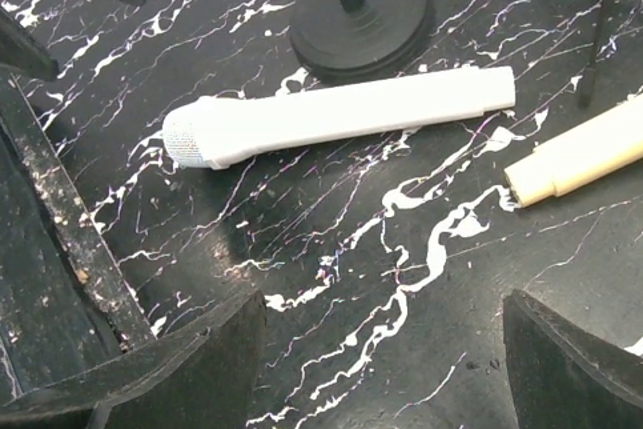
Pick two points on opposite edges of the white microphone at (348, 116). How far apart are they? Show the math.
Actual span ≈ 23.2 cm
Edge pixels: (163, 138), (515, 98)
Span in pixels = √((515 - 163)² + (138 - 98)²) = 354 px
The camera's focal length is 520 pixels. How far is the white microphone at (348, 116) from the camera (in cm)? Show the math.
Depth = focal length × actual span / span in pixels = 520 × 23.2 / 354 = 34.1 cm
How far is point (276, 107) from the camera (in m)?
0.343
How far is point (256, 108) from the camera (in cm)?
34.4
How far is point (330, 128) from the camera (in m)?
0.339
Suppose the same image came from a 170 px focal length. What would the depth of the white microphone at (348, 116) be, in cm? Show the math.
Depth = focal length × actual span / span in pixels = 170 × 23.2 / 354 = 11.1 cm
